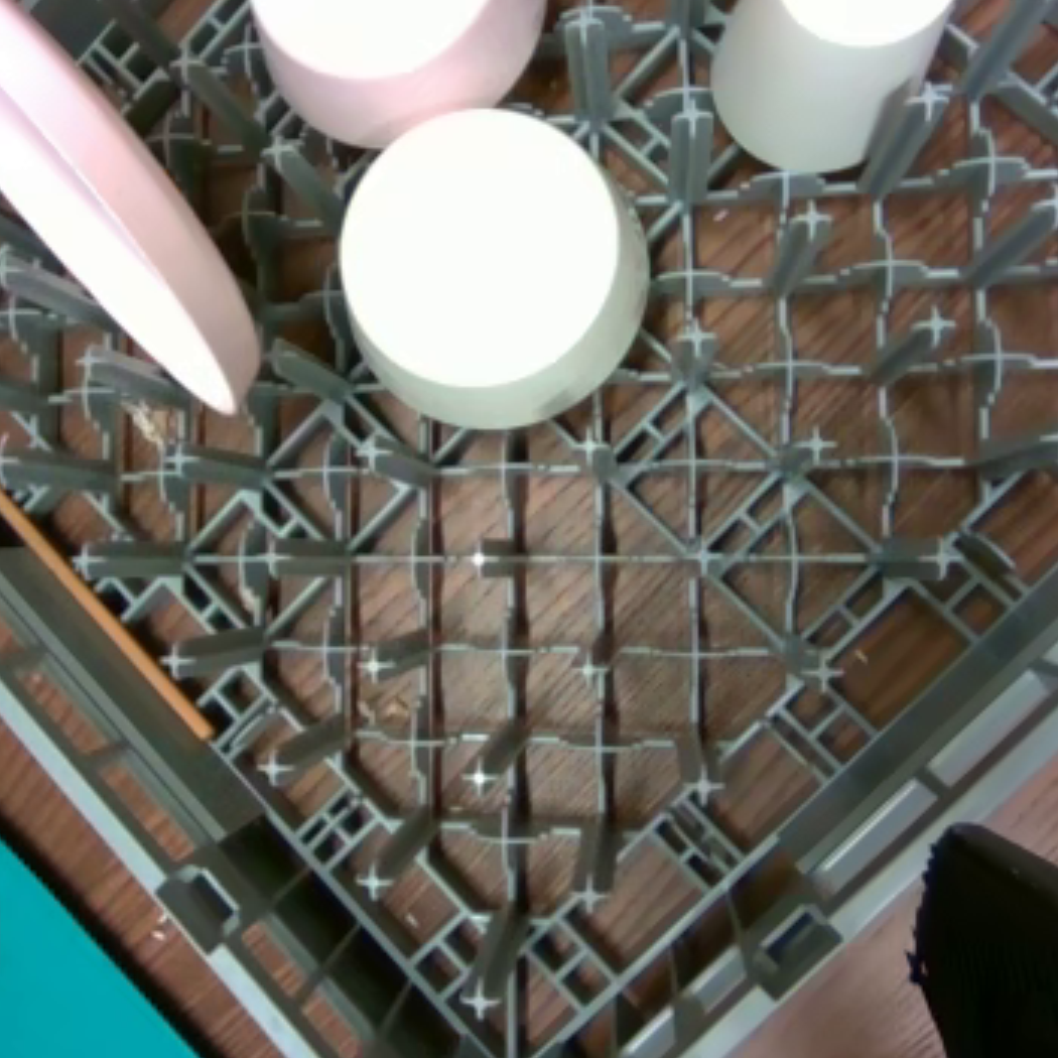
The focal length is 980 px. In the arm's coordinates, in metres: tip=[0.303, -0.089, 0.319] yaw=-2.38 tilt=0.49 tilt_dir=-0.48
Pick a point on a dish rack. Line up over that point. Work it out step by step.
Dish rack: at (618, 660)
Spot straight below the gripper: (584, 624)
Gap right in the image ≈ 0.015 m
Gap up in the image ≈ -0.015 m
Image right, in the arm's axes = (cos(yaw), sin(yaw)) = (cos(-2.38), sin(-2.38)) = (-0.724, -0.690)
Image up, in the arm's axes = (-sin(yaw), cos(yaw)) = (0.690, -0.724)
Move = gap right × image right + gap up × image up = 0.015 × (-0.724, -0.690) + (-0.015) × (0.690, -0.724) = (-0.021, 0.001) m
Goal = tip + move = (0.303, -0.089) + (-0.021, 0.001) = (0.282, -0.088) m
Distance to move = √((-0.021)² + 0.001²) = 0.021 m
Lined up before moving (within 0.02 m)? 0.021 ≥ 0.02, so no
